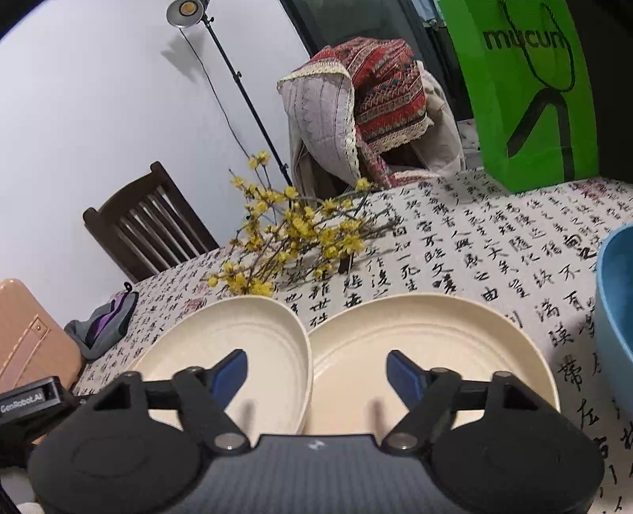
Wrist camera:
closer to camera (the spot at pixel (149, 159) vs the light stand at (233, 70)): The spot at pixel (149, 159)
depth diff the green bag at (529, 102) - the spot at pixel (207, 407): 0.163 meters
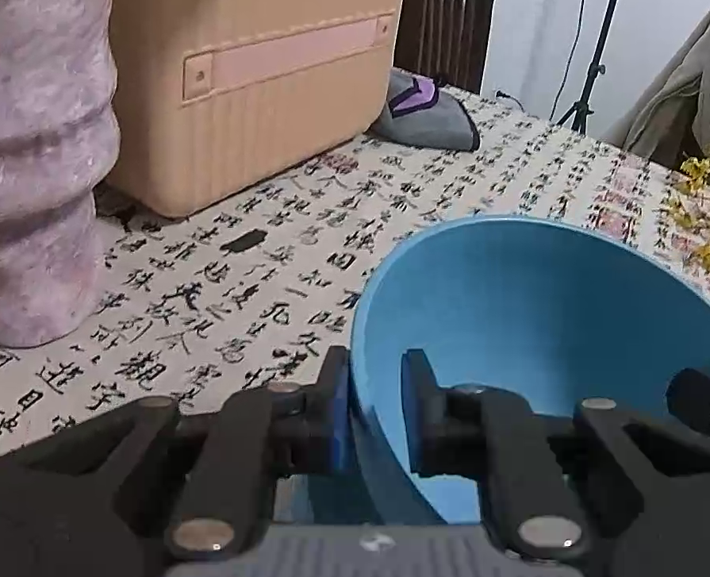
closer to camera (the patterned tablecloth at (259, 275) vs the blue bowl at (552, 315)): The blue bowl
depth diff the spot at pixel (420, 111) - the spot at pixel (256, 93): 0.235 meters
